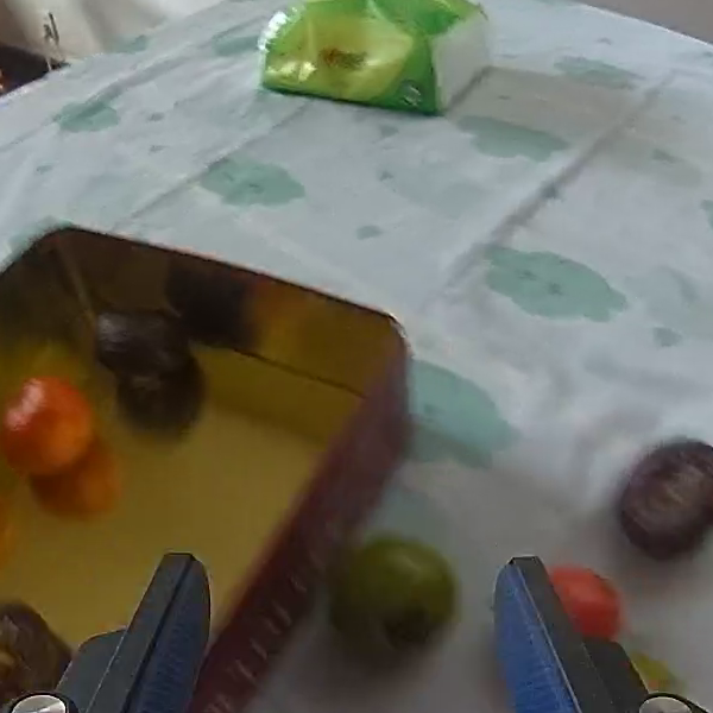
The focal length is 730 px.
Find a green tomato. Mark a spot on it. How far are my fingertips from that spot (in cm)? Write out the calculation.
Where the fingertips would meet: at (353, 584), depth ≈ 12.9 cm
Green tomato: at (393, 593), depth ≈ 19.3 cm
Ahead = object depth - fingertip depth = 19.3 - 12.9 = 6.4 cm
Right of the fingertips ≈ 1.1 cm
Down from the fingertips ≈ 2.1 cm
Distance = √(ahead² + right² + down²) = √(6.4² + 1.1² + 2.1²) = 6.8 cm
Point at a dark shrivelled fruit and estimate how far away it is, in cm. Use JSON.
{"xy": [677, 491], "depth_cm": 21.2}
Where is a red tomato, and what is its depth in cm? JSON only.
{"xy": [592, 604], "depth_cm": 18.9}
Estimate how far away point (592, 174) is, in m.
0.379
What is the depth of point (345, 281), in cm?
33.0
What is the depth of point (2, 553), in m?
0.244
